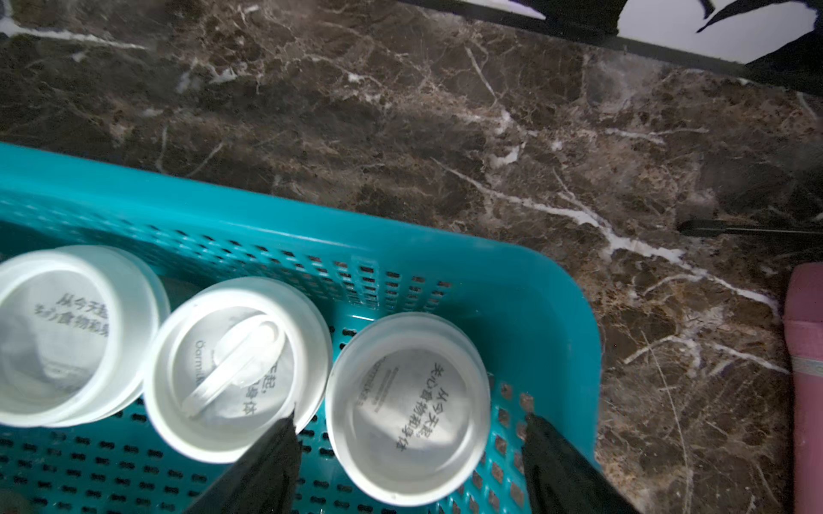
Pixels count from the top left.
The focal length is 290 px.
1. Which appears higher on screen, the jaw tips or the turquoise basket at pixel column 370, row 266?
the turquoise basket at pixel column 370, row 266
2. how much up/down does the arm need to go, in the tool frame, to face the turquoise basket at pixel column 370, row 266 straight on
up: 3.7 cm
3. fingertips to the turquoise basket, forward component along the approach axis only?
3.8 cm
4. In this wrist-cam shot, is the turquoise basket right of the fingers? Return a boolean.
false
